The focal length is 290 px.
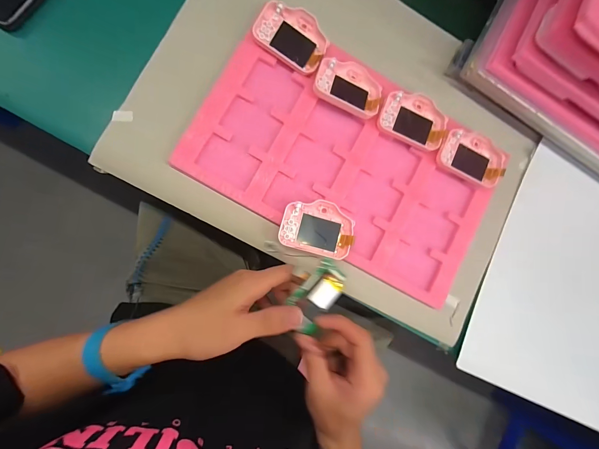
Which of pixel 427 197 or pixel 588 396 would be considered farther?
pixel 588 396

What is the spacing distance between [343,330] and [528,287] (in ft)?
2.264

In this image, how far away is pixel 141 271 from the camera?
1.523 ft

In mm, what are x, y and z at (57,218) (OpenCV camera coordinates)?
(-991, -25, 1207)

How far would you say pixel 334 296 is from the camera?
0.932 feet

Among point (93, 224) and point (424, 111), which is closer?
point (424, 111)

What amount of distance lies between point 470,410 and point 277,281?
1268mm

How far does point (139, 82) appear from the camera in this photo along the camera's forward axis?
0.336 meters

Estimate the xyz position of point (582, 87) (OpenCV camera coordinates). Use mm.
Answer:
(321, -155, 334)

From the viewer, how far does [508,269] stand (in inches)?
30.46

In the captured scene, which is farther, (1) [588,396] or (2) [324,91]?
(1) [588,396]

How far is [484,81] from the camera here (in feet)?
1.189

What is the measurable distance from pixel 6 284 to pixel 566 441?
1962 millimetres

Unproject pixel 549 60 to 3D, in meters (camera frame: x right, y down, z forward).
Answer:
(0.278, -0.182, 0.328)

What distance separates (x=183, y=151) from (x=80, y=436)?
0.864 ft

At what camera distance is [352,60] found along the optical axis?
0.361m

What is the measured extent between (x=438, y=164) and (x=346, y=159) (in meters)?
0.119

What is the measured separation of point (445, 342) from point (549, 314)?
0.472m

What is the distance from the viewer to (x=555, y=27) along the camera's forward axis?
299mm

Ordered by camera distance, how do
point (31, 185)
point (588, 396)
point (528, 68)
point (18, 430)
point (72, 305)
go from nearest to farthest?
point (18, 430) → point (528, 68) → point (588, 396) → point (31, 185) → point (72, 305)

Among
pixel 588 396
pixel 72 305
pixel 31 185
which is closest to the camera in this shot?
pixel 588 396

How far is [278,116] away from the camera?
0.352m

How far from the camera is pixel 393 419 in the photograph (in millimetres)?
1313
